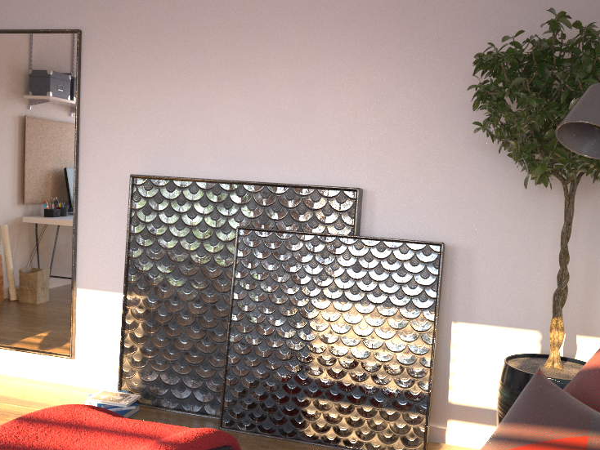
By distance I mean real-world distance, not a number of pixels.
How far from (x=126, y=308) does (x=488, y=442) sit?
270 cm

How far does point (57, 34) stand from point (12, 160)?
30.1 inches

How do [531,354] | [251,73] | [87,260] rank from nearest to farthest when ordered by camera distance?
[531,354], [251,73], [87,260]

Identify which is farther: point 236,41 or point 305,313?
point 236,41

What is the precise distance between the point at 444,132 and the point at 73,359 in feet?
7.97

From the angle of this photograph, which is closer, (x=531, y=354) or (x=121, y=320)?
(x=531, y=354)

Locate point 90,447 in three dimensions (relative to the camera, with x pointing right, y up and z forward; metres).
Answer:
(-0.55, -0.58, 1.86)

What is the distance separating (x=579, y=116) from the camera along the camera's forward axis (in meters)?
2.01

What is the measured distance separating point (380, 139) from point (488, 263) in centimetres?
80

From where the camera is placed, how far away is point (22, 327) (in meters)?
4.20

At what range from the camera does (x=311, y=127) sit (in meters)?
3.68

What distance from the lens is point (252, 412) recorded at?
356 cm

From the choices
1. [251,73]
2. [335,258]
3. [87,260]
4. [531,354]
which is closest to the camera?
[531,354]

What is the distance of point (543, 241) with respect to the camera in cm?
341

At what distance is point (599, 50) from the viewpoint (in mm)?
2658

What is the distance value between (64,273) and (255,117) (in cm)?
143

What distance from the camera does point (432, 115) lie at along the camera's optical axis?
3.51 metres

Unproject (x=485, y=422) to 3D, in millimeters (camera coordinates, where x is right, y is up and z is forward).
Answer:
(908, -967, 3537)

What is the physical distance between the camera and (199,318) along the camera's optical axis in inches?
149

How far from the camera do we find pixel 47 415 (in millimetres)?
1933

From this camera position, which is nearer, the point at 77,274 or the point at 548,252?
the point at 548,252

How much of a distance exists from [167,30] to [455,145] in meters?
1.63

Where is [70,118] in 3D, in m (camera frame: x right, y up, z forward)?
(-1.28, 0.60, 4.03)
